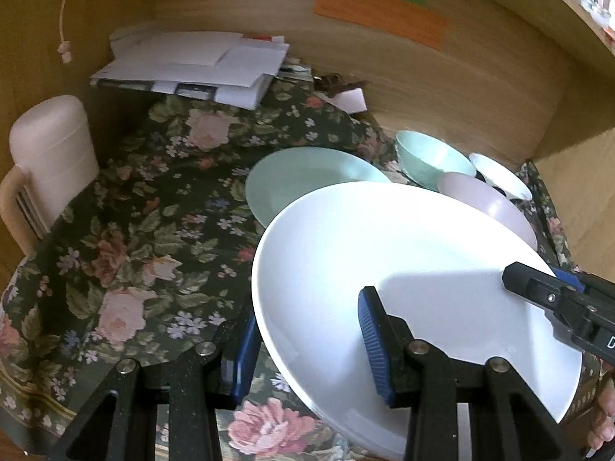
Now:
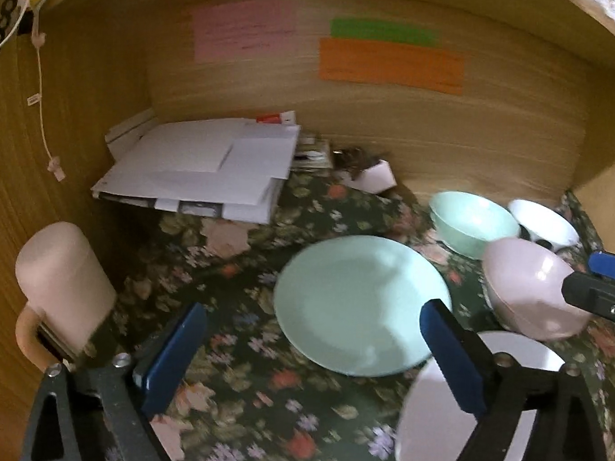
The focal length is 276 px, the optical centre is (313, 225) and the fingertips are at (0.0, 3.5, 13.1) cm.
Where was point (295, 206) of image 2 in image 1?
[275, 108]
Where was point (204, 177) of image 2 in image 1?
[202, 68]
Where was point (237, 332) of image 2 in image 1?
[208, 213]
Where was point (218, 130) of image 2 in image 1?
[216, 39]
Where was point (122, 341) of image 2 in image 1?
[98, 214]
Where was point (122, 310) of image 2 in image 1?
[104, 183]
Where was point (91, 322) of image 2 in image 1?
[73, 188]
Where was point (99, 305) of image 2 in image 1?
[83, 173]
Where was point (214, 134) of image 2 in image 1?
[212, 41]
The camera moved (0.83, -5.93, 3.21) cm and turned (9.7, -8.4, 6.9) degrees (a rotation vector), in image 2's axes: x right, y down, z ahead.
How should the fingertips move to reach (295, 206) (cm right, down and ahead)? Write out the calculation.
Same point in image 1: (275, 108)
Lens distortion: too large to triangulate
Estimated depth ≈ 28.7 cm
Right of the camera = (x − centre x) × depth ÷ focal length = (295 − 313) × 28.7 ÷ 276 = -1.9 cm
Down from the camera = (y − centre y) × depth ÷ focal length = (206 − 225) × 28.7 ÷ 276 = -2.0 cm
Offset = (right, down, depth) − fingertips = (-1.9, -2.0, 28.7) − (0.0, 3.5, 13.1) = (-1.9, -5.5, 15.6) cm
Between the fingers? no
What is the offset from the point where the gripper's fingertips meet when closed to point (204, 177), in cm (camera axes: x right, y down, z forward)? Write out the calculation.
Same point in image 1: (202, 68)
Lens distortion: too large to triangulate
Estimated depth ≈ 23.2 cm
Right of the camera ≈ -9.8 cm
Down from the camera ≈ -4.3 cm
Offset = (right, down, depth) − fingertips = (-9.8, -4.3, 23.2) − (0.0, 3.5, 13.1) = (-9.8, -7.8, 10.1) cm
Between the fingers? no
